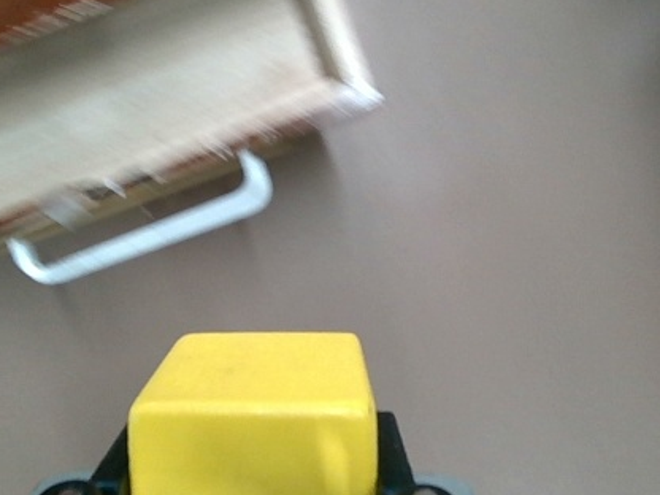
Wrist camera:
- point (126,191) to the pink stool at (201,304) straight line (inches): Not in view.
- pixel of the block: (253,465)
